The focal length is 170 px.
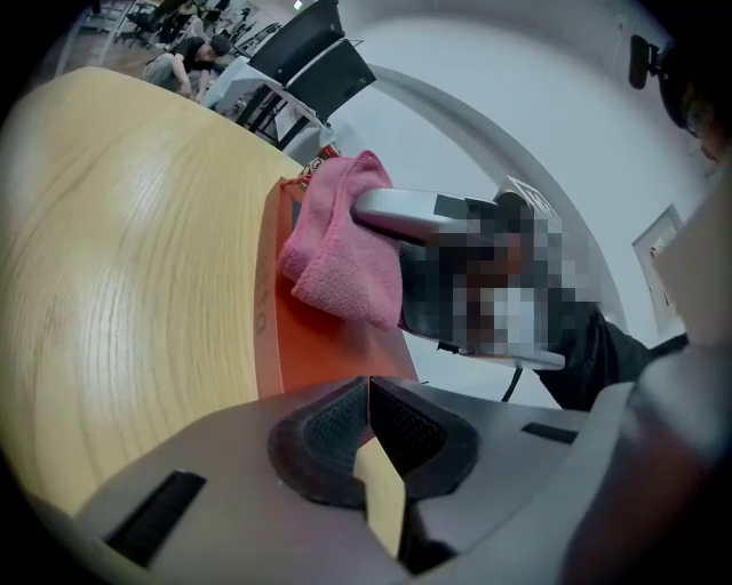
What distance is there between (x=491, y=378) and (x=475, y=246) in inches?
31.21

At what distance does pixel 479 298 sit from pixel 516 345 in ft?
0.148

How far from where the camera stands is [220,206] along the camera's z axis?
0.406 feet

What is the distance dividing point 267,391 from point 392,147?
52.84 inches

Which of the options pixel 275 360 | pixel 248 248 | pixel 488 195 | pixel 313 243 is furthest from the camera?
pixel 488 195

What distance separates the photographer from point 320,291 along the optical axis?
105 millimetres

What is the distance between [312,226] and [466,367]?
824 millimetres

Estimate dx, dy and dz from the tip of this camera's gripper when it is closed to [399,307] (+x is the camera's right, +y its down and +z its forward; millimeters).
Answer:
(15, -41, 12)

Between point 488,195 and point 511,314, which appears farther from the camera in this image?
point 488,195

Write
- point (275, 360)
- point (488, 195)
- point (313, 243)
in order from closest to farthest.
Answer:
point (275, 360) → point (313, 243) → point (488, 195)

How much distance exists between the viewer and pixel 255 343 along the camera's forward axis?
103mm

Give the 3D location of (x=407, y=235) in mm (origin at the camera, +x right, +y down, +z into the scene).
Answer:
(29, -39, 120)

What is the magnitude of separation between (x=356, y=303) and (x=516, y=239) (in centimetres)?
13.4

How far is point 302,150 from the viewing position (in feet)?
4.738

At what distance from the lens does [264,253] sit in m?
0.129

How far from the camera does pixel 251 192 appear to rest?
0.163 metres

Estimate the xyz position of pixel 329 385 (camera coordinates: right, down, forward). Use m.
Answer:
(-0.017, 0.044, 0.073)

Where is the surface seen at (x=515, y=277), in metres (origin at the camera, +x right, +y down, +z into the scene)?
(0.111, -0.010, 0.107)

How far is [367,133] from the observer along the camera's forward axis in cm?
105.7

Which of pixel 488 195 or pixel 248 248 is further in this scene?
pixel 488 195

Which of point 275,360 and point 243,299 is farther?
point 243,299

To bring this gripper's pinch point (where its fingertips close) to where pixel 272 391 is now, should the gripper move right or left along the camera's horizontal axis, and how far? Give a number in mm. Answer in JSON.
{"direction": "left", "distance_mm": 61}

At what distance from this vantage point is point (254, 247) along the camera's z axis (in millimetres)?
141

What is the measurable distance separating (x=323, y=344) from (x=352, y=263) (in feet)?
0.192

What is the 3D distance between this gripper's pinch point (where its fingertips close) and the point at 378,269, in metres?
0.068

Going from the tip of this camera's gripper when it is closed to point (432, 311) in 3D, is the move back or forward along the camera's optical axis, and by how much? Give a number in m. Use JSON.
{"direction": "forward", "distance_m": 0.028}

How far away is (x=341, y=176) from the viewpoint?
0.414ft
